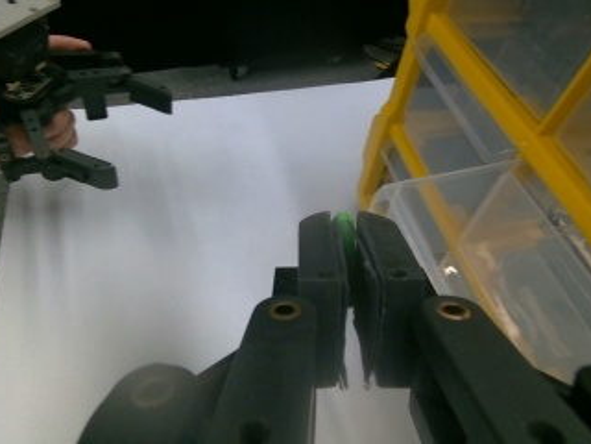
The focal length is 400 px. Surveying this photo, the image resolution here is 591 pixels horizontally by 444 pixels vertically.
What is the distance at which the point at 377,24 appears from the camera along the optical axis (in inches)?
68.75

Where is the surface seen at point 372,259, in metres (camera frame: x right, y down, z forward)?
(0.017, 0.008, 0.086)

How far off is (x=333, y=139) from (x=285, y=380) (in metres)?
0.457

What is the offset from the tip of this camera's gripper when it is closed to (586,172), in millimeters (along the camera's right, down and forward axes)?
(118, -28, 63)

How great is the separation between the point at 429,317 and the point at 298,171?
39.7 centimetres

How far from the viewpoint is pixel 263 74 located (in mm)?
1676

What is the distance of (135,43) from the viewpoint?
1.468 meters

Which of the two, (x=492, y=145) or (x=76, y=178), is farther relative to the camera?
(x=76, y=178)

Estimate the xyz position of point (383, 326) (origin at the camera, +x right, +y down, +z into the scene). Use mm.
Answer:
(17, 20, 78)

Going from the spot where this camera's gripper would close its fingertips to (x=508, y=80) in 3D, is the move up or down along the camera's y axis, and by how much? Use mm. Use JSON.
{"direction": "up", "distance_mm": 83}

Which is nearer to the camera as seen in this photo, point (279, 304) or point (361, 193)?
point (279, 304)

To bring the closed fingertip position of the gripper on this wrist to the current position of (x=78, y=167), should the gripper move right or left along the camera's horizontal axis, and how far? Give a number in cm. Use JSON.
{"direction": "left", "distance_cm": 16.2}

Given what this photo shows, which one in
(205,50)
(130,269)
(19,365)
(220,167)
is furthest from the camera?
(205,50)

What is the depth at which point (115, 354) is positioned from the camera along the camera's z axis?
1.078ft

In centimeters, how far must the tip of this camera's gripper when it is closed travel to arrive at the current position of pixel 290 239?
29.3

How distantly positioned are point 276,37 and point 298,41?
0.329 feet

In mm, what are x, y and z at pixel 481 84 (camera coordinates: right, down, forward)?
(106, -78, 224)

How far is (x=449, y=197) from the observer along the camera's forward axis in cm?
21.3

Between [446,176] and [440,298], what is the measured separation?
0.139m

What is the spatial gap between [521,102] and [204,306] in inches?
11.23

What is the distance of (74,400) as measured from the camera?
0.307 metres

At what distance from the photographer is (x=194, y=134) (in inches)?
18.95

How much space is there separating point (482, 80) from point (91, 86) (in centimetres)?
29.4

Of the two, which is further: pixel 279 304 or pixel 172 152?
pixel 172 152

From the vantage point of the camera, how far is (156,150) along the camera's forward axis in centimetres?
46.0

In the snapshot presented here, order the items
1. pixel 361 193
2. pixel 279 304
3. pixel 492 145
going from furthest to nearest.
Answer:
pixel 361 193 → pixel 492 145 → pixel 279 304

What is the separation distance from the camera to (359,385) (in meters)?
0.325
